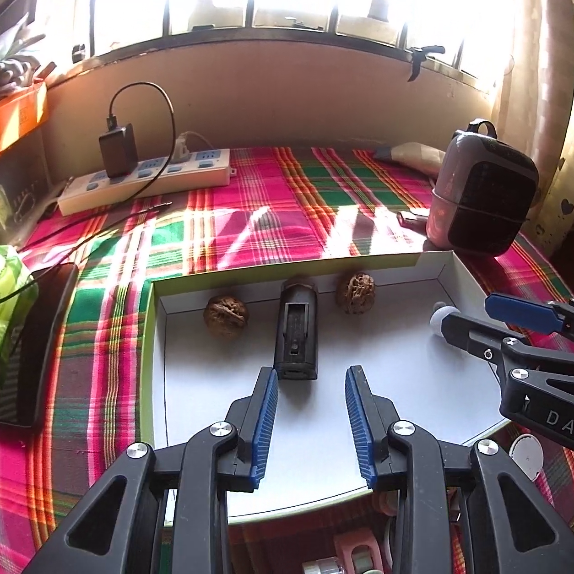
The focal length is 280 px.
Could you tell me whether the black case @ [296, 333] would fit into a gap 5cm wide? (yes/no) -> Yes.
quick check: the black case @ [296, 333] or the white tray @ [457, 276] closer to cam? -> The black case.
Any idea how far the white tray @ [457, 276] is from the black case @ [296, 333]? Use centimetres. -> Approximately 15.0cm.
